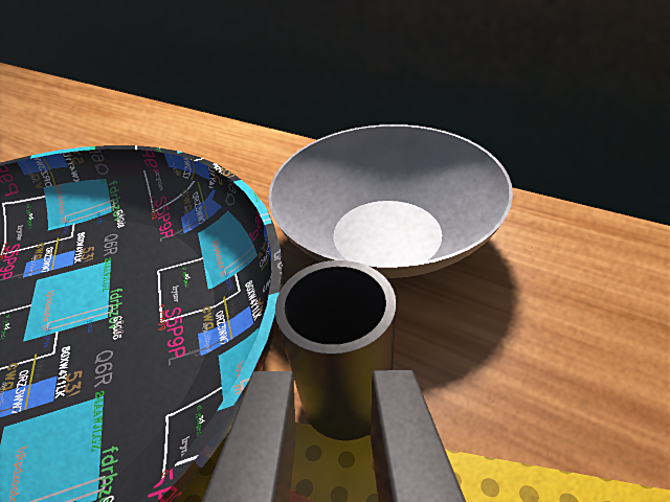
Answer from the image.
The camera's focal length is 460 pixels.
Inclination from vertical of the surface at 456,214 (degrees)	49°
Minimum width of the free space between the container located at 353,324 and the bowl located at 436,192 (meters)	0.022 meters
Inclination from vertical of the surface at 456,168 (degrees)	38°
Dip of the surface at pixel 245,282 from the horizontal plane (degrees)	28°
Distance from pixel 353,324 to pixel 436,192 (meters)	0.117 meters
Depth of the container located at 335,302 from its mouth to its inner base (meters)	0.049 meters
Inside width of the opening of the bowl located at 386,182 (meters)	0.114 meters
